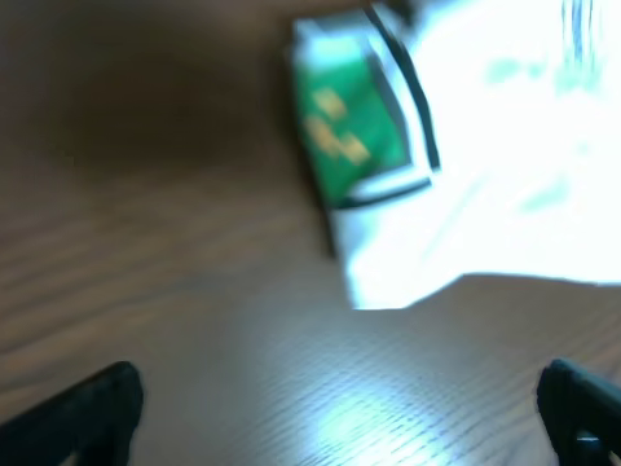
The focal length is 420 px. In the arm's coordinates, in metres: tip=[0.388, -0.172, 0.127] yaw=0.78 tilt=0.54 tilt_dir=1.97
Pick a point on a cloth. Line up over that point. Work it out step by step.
Cloth: pixel (559, 170)
Going straight down, the gripper lands at: (286, 303)
Error right in the image ≈ 0.172 m
Error up in the image ≈ 0.082 m
Image right, in the arm's axes = (cos(yaw), sin(yaw)) = (cos(0.78), sin(0.78)) = (0.711, 0.703)
Image up, in the arm's axes = (-sin(yaw), cos(yaw)) = (-0.703, 0.711)
Move = error right × image right + error up × image up = 0.172 × (0.711, 0.703) + 0.082 × (-0.703, 0.711) = (0.065, 0.179) m
New position = tip + move = (0.388, -0.172) + (0.065, 0.179) = (0.453, 0.007) m
Distance to move = √(0.065² + 0.179²) = 0.190 m
Lined up to begin with (within 0.02 m)? 0.190 ≥ 0.02, so no
